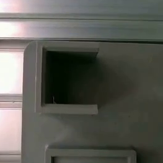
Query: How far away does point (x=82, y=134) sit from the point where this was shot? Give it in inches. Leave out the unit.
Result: 6.5
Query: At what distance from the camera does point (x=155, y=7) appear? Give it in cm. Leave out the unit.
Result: 18.1
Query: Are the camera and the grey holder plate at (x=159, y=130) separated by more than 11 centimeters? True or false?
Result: True
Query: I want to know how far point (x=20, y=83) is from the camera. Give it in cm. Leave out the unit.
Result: 17.2
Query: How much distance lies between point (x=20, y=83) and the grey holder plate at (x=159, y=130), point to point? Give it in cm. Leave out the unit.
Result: 10.2
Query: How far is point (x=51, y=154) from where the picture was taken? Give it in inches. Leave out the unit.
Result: 6.0
